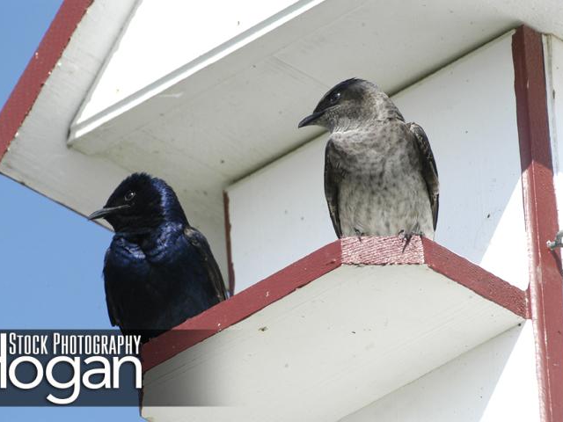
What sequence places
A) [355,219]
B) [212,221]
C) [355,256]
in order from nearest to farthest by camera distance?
[355,256] < [355,219] < [212,221]

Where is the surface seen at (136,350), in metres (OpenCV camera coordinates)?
(-0.40, 0.39, 9.16)

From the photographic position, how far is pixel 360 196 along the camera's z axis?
378 inches

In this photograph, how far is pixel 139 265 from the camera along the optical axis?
33.2ft

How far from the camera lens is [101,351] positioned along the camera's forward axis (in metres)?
9.43

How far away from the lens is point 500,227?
29.3 feet

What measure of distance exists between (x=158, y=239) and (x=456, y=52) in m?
1.16

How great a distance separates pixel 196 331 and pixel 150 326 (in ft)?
6.21

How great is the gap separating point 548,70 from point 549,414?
1.59m

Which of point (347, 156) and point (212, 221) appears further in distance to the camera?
point (212, 221)

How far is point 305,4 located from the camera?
31.0ft

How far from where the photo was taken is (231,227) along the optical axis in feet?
35.7

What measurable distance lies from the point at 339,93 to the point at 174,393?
1630 millimetres

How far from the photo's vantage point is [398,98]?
10189 millimetres

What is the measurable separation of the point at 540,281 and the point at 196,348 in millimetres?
957

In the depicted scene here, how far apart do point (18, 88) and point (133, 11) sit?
452 mm

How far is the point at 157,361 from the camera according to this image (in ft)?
27.4

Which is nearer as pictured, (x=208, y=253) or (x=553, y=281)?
(x=553, y=281)

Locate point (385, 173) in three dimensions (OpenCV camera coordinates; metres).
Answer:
(0.30, -0.11, 9.55)

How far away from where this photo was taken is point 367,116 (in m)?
9.87

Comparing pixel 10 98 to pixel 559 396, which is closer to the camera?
pixel 559 396

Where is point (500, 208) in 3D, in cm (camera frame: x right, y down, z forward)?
(60, -1, 898)

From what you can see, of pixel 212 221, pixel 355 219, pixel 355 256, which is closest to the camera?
pixel 355 256
